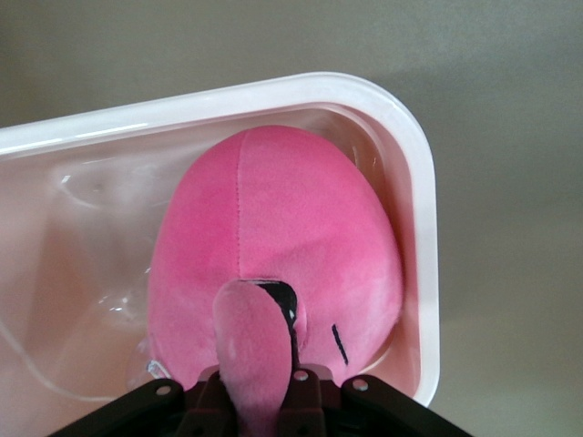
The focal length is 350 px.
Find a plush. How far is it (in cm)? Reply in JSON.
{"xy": [271, 207], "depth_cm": 18.0}
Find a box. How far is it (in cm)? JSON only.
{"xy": [89, 179], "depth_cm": 32.5}
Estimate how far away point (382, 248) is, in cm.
19.6
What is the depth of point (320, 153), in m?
0.20
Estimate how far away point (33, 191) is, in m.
0.31
